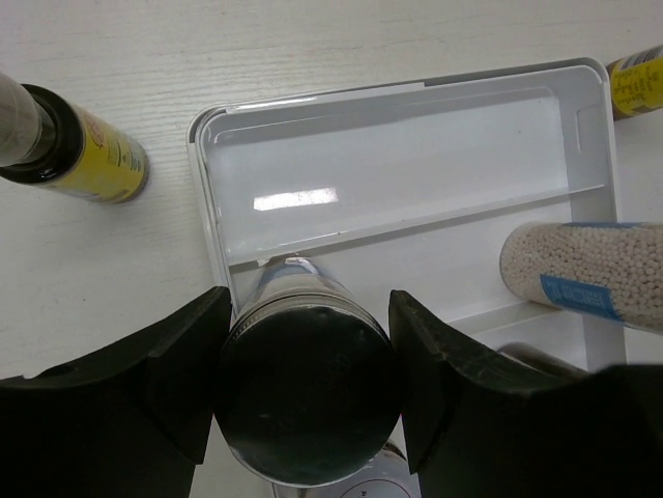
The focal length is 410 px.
**Question:** Depth-wise, which is further back, the spot at pixel <308, 481> or the spot at pixel <188, 246>?
a: the spot at pixel <188, 246> b: the spot at pixel <308, 481>
**Answer:** a

**Question:** Depth-wise, which is further back, the spot at pixel <355, 117> or the spot at pixel <430, 350>?
a: the spot at pixel <355, 117> b: the spot at pixel <430, 350>
**Answer:** a

**Question:** Depth-wise, which is further back, the spot at pixel <507, 240> or the spot at pixel <239, 415>?
a: the spot at pixel <507, 240> b: the spot at pixel <239, 415>
**Answer:** a

**Question:** How far from the spot at pixel <441, 72> is the spot at pixel <188, 246>?
a: 8.4 inches b: 3.9 inches c: 1.8 inches
**Answer:** a

**Question:** Distance of the spot at pixel <507, 240> relative to the spot at pixel <430, 350>?
a: 19.1 inches b: 9.6 inches c: 37.9 inches
**Answer:** b

**Question:** Any idea how far the spot at pixel <355, 117> is from the spot at pixel <308, 481>?
a: 8.5 inches b: 5.8 inches
**Answer:** a

